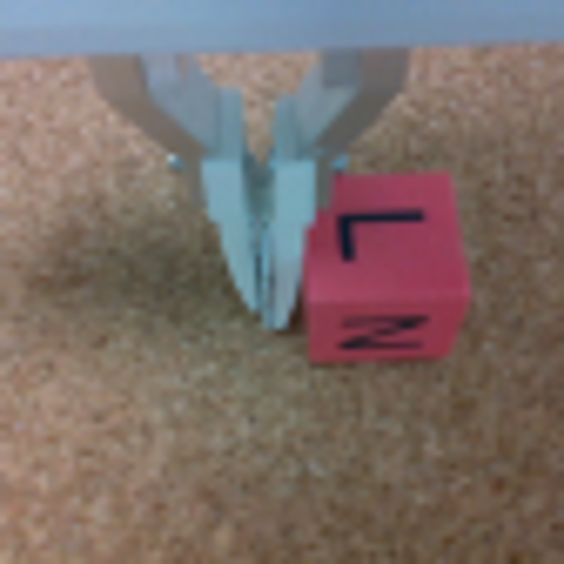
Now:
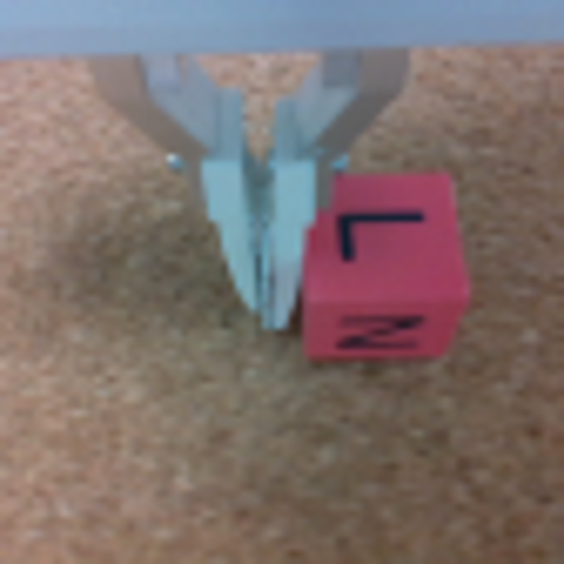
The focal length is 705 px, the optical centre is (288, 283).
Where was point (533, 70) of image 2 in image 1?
out of view
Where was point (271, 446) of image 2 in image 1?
[518, 419]
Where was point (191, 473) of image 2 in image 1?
[438, 440]
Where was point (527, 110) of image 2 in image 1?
out of view
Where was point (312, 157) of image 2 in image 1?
moved
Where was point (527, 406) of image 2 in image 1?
out of view
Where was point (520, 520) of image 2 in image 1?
out of view
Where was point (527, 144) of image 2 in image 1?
out of view
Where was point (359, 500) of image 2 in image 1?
out of view
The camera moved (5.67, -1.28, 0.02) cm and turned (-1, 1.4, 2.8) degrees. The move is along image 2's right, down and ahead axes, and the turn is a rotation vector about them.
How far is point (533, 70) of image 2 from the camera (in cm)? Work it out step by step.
In image 1: out of view, so can't triangulate
Depth ≈ 22.9 cm
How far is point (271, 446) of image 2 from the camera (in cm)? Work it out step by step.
In image 1: (518, 419)
Lens distortion: small
Without the rotation = (518, 419) rotated by (1, -1.4, -2.8) degrees = (504, 394)
Shift in x = 504 - 271 = 233 px
Pixels from centre = 504 - 288 = 216 px
Depth = (focal length * move right - pixels from centre * move ahead) / shift = (705 * 5.67 - 216 * 0.02) / 233 = (3997.35 - 4.32) / 233 = 3993.03 / 233 = 17.1 cm
